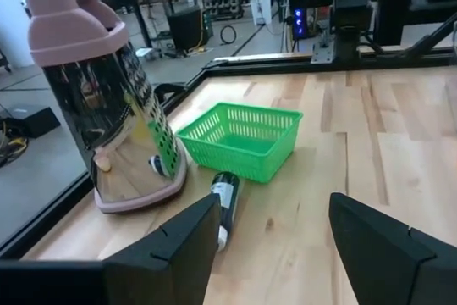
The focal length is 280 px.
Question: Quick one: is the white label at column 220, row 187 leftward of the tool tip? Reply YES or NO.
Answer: YES

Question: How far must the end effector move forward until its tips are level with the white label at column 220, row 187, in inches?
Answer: Approximately 7.4 inches

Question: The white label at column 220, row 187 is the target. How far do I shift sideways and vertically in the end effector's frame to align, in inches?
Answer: Left: 1.9 inches / down: 3.5 inches

